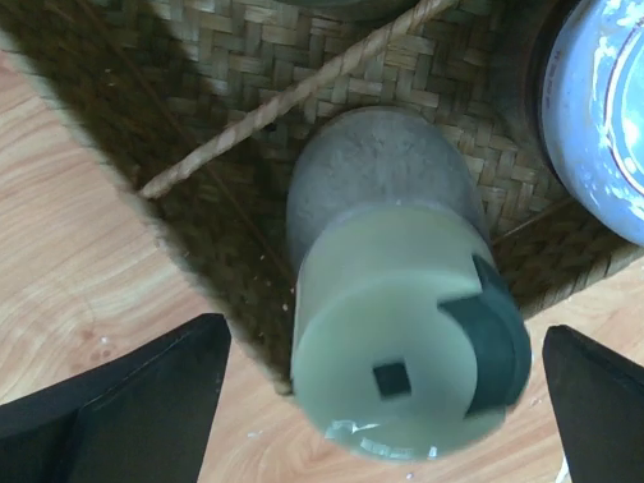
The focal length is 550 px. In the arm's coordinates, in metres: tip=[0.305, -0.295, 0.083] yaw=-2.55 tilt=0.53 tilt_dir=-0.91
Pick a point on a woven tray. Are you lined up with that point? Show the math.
Woven tray: at (151, 47)
Going straight down, the gripper lands at: (382, 329)
Gap right in the image ≈ -0.085 m
Gap up in the image ≈ 0.071 m
Image right, in the arm's axes = (cos(yaw), sin(yaw)) = (cos(-2.55), sin(-2.55)) = (-0.830, -0.558)
Image up, in the arm's axes = (-sin(yaw), cos(yaw)) = (0.558, -0.830)
Move = gap right * image right + gap up * image up = -0.085 * (-0.830, -0.558) + 0.071 * (0.558, -0.830) = (0.110, -0.011) m
New position = tip + move = (0.305, -0.295) + (0.110, -0.011) = (0.415, -0.306) m
Length of the move = sqrt(0.110^2 + (-0.011)^2) = 0.111 m
Lined up (within 0.02 m)? 0.111 >= 0.02, so no
